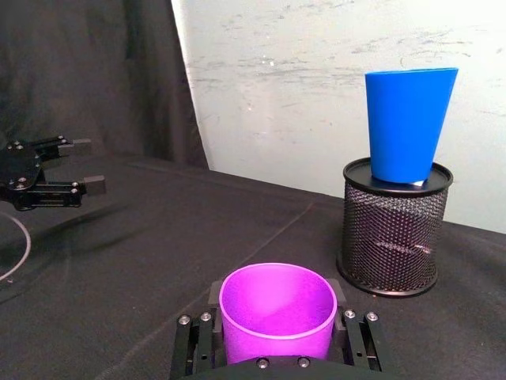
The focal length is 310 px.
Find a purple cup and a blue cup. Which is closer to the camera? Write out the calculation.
Purple cup: pixel (278, 306), depth ≈ 16.6 cm
Blue cup: pixel (408, 100), depth ≈ 21.2 cm
Compare the depths: 16.6 < 21.2
Answer: purple cup
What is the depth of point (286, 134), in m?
0.804
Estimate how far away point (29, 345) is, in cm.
23.9
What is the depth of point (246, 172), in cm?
95.4
